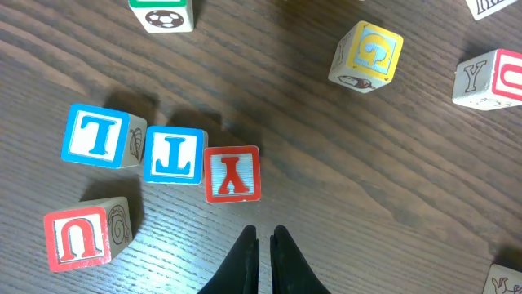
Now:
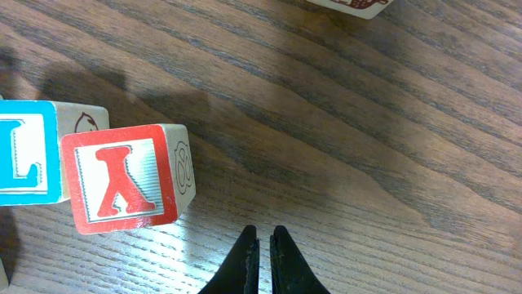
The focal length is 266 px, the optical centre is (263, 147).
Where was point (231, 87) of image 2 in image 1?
[282, 127]
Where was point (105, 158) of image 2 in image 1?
[226, 162]
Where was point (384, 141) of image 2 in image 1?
[370, 166]
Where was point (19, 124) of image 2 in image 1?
[183, 140]
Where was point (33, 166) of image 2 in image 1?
[188, 163]
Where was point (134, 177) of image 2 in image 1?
[239, 173]
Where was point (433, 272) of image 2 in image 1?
[398, 251]
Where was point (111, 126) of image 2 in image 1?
[208, 144]
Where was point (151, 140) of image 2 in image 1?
[250, 154]
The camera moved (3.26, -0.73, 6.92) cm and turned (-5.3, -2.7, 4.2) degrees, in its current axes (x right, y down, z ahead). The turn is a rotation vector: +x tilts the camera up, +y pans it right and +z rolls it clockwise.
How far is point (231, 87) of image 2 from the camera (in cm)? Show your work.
Match in image 1: (282, 127)
Lens distortion: small
With the camera's turn undone = (282, 127) rotated by (5.3, 2.7, -4.2) degrees = (292, 100)
Parallax in x = 292 - 231 = 61 px
Pixels from centre = 292 - 263 = 29 px
Depth = (focal length * move right - pixels from centre * move ahead) / parallax = (266 * 3.26 - 29 * 6.92) / 61 = (867.16 - 200.68) / 61 = 666.48 / 61 = 10.9 cm
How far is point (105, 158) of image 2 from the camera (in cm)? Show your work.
Match in image 1: (226, 162)
Lens distortion: small
With the camera's turn undone = (226, 162) rotated by (5.3, 2.7, -4.2) degrees = (239, 140)
Parallax in x = 239 - 105 = 134 px
Pixels from centre = 239 - 263 = -24 px
Depth = (focal length * move right - pixels from centre * move ahead) / parallax = (266 * 3.26 - (-24) * 6.92) / 134 = (867.16 - (-166.08)) / 134 = 1033.24 / 134 = 7.7 cm
